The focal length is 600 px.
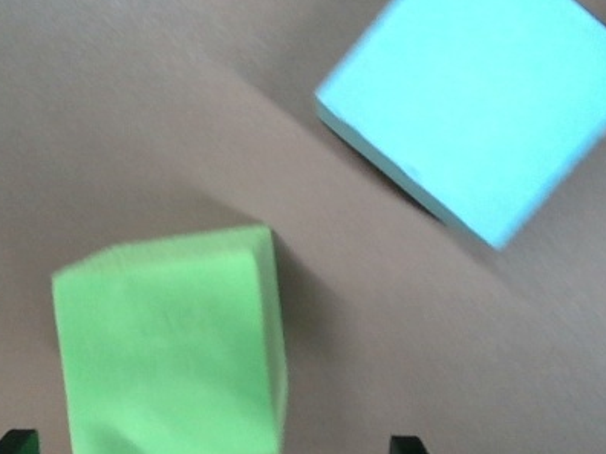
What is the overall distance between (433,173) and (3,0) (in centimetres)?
16.9

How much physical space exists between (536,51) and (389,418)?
139 mm

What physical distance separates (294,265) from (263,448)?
0.075 m

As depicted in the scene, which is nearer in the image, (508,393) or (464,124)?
(464,124)

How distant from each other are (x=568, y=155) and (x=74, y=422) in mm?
152

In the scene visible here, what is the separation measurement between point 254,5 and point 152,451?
0.500 ft

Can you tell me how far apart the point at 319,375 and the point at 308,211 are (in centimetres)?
6.2

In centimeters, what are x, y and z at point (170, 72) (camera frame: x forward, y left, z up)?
(21.4, 4.8, 5.6)

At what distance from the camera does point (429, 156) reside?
0.157 metres

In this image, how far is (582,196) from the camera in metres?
0.216

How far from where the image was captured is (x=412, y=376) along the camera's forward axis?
22.4cm

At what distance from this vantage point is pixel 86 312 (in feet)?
0.524

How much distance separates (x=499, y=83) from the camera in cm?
15.5

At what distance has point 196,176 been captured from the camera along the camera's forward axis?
21.7 centimetres

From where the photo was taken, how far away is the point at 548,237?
218mm

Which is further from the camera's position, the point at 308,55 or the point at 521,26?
the point at 308,55

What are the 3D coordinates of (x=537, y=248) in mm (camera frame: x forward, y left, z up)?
(219, -83, -8)

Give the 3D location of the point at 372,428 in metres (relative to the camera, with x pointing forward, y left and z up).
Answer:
(0.226, -0.026, -0.077)

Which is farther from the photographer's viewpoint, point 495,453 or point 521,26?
point 495,453

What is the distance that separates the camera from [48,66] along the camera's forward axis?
21.4 cm

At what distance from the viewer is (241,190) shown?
21.8cm
